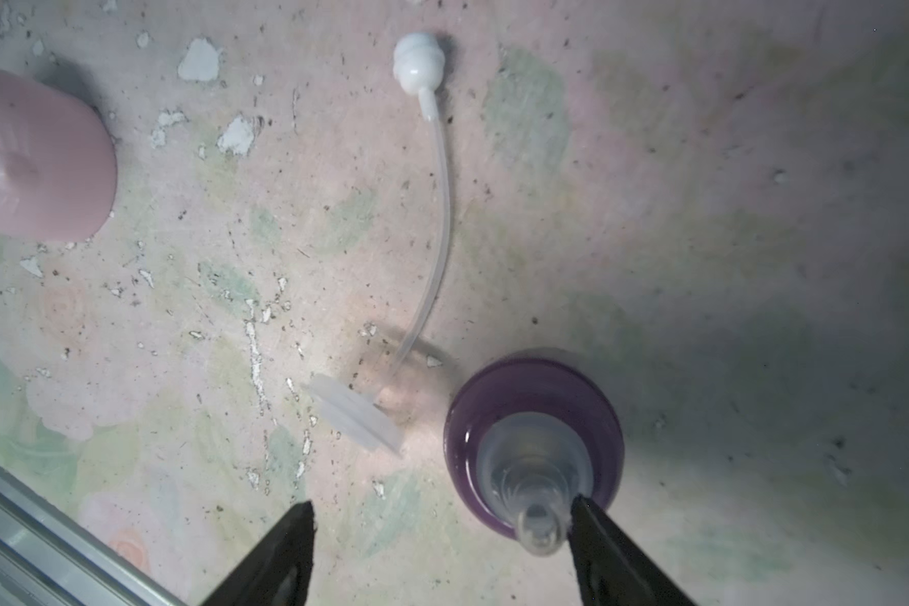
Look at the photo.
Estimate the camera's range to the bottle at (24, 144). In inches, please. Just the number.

5.5

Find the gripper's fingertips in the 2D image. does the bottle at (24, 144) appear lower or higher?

higher

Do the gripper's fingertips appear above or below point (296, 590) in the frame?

above

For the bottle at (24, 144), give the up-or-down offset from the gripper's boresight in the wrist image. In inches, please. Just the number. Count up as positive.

3.3

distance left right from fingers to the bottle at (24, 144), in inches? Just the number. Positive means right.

-6.6

